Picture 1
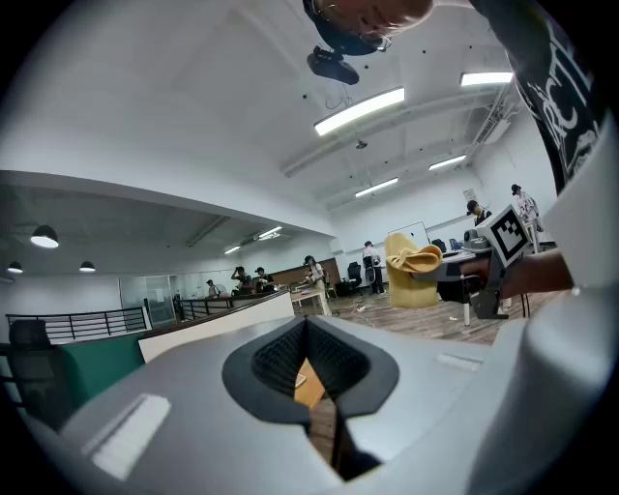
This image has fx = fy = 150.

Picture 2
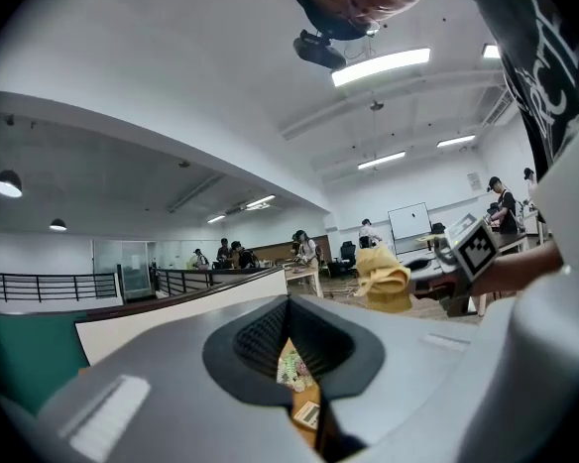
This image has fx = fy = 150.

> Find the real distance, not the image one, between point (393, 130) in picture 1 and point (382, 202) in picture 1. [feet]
roughly 8.4 ft
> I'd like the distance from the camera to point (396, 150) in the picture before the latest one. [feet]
Roughly 10.4 ft from the viewpoint.
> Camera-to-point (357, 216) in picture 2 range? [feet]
The camera is 15.3 ft from point (357, 216) in picture 2.
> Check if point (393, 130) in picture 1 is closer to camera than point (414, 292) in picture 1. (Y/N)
N
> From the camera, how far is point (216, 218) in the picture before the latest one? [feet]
It's about 13.4 ft away.
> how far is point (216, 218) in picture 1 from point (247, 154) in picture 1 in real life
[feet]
Roughly 9.2 ft in a straight line.
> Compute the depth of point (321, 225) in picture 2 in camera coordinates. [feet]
It's about 16.4 ft away.
